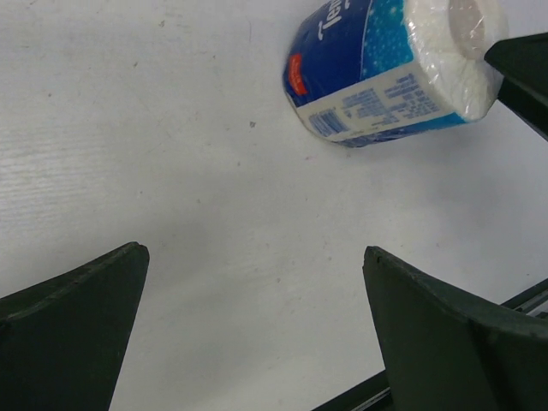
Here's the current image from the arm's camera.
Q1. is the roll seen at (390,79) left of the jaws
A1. no

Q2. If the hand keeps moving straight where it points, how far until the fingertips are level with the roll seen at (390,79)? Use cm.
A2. 11.3 cm in the pointing direction.

